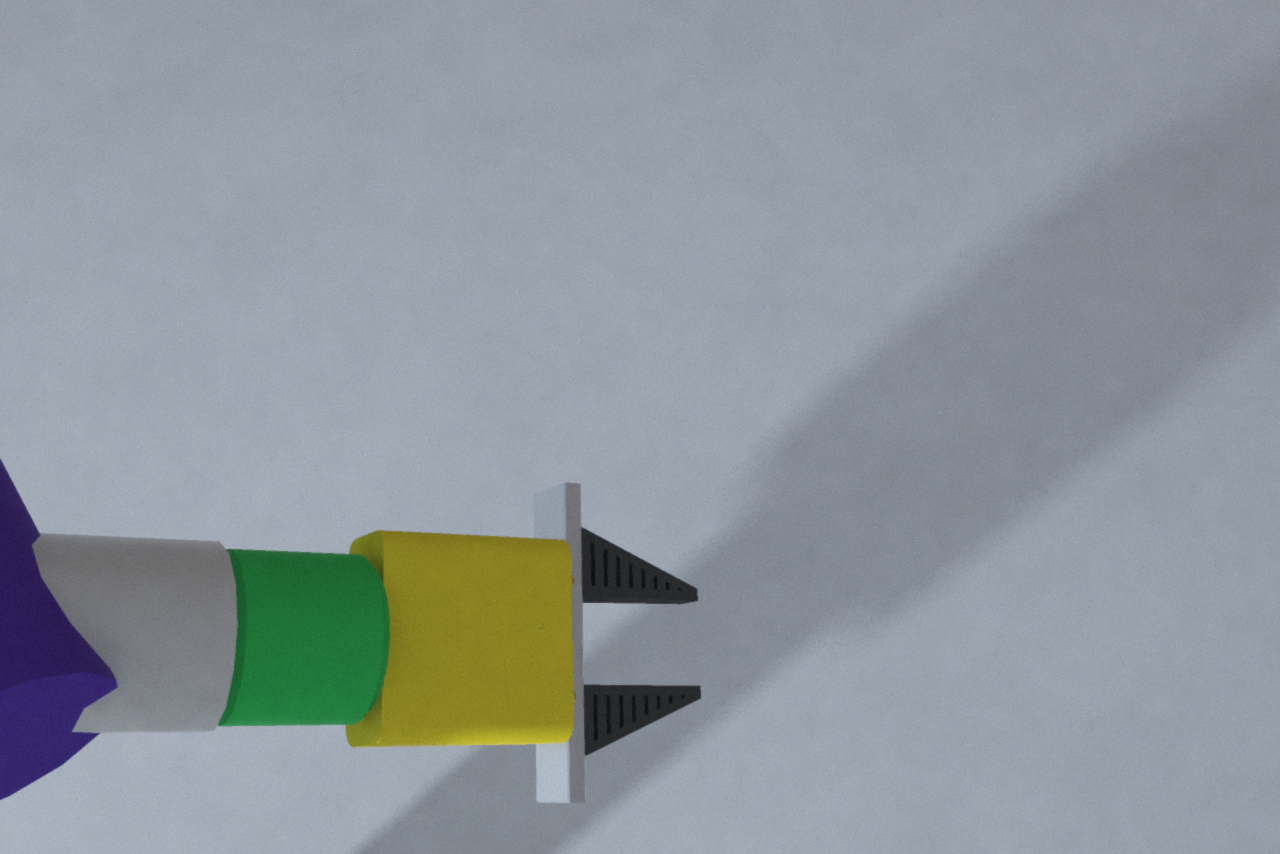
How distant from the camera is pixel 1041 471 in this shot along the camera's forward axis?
2.598 ft

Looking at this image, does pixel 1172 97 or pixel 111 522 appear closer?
pixel 111 522

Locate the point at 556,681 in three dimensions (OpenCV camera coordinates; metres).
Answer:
(-0.024, 0.074, 0.454)

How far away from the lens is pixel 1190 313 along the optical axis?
83.1 cm

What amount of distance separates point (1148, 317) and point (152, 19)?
0.58 meters

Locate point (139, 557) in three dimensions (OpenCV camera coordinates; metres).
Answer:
(-0.129, 0.034, 0.401)

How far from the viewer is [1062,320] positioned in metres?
0.83

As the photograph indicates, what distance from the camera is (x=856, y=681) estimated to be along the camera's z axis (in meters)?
0.74

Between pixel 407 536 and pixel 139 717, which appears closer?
pixel 139 717

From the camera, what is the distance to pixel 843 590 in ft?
2.51

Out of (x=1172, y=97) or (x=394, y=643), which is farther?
(x=1172, y=97)

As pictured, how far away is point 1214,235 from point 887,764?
0.35 meters

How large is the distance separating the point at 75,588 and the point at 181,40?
1.915 ft

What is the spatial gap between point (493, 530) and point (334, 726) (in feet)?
0.40

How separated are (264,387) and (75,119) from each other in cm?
20.5

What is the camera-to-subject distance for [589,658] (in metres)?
0.75

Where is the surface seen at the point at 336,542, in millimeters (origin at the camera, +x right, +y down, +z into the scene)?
(-150, 57, 770)

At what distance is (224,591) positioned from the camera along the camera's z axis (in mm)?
404

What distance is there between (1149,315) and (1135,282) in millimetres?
21

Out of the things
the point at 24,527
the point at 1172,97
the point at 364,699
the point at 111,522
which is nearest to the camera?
the point at 24,527

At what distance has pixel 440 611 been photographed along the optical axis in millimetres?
440

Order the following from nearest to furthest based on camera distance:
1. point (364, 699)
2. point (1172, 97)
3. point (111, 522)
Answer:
1. point (364, 699)
2. point (111, 522)
3. point (1172, 97)

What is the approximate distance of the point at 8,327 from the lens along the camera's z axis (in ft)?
2.67
